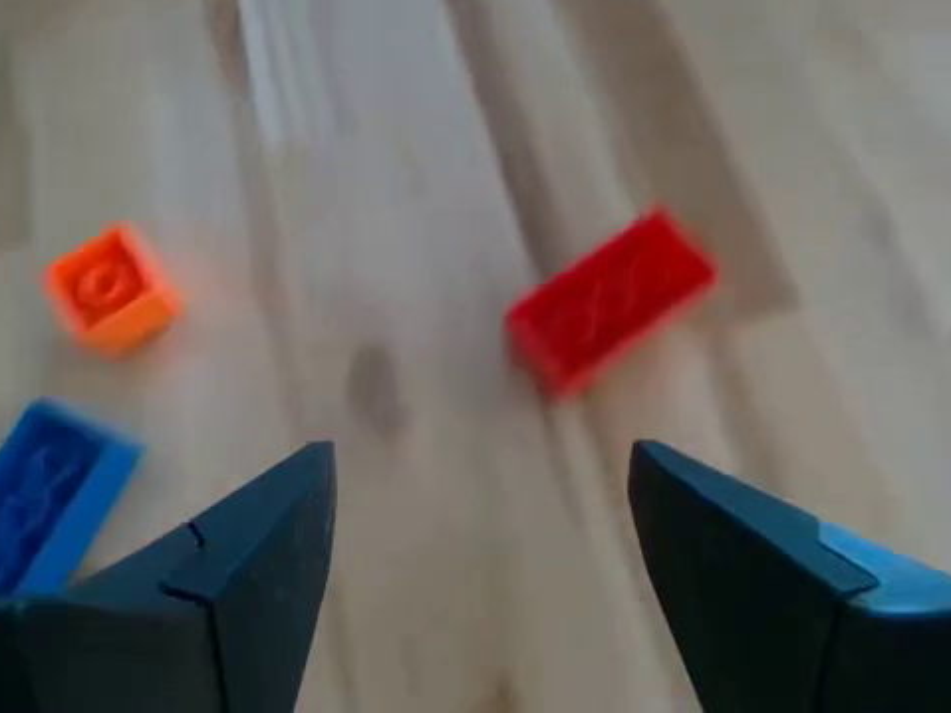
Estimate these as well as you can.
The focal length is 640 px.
Does a rightward nudge carry the blue block seen at column 26, row 501 away from the centre or toward the centre of the image?
toward the centre
As the camera sees it, on which side, left or right, is the red block seen at column 610, row 296 free to be touched without a sideways swipe also catching the small orange block seen at column 108, row 290?
right
Suppose a pointer is wrongly resting on the red block seen at column 610, row 296 instead of the small orange block seen at column 108, row 290. To fix it, should it slide right or left in the picture?
left
Fill the blank with left or right so the sentence is correct for the camera view: 'The gripper is not to the ___ of the blue block seen at column 26, row 501.'
left
